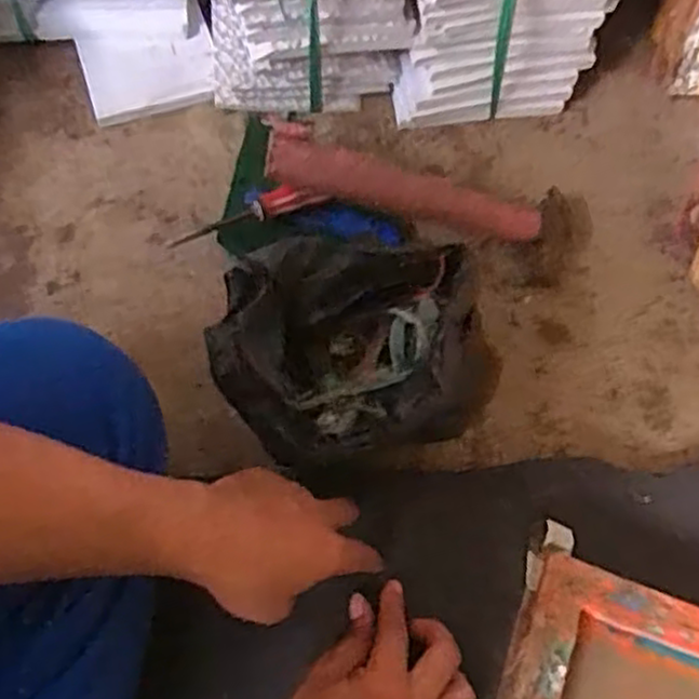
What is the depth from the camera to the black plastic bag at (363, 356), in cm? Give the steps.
Edge pixels: (206, 354), (487, 354)
Real size across the view ~ 21.1 cm
Size in pixels = 487 - 206 = 281 px
Focal length ~ 780 px
Distance = focal length * real size / size in pixels = 780 * 21.1 / 281 = 58.6 cm
